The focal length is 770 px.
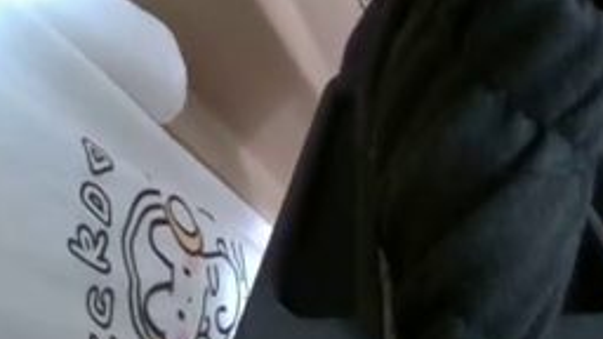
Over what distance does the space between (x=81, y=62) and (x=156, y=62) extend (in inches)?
4.18

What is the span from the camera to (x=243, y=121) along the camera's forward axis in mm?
1081

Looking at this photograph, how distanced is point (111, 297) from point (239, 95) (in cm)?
51.8

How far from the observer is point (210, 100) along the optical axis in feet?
3.31

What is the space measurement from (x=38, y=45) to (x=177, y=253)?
0.20 m

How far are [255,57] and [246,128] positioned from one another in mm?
150

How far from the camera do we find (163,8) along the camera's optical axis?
83.6cm

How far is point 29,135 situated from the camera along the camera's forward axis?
0.51m

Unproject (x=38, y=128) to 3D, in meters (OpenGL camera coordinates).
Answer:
(-0.173, 0.029, -0.524)

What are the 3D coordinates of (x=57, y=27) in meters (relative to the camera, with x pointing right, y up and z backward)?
(-0.184, 0.110, -0.594)

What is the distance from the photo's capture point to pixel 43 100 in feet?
1.77

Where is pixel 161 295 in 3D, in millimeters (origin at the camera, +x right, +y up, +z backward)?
(-106, -96, -610)

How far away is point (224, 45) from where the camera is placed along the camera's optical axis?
0.93 metres

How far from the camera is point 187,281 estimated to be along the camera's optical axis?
649mm

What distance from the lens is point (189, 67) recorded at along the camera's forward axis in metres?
0.94

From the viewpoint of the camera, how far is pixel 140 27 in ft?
2.28
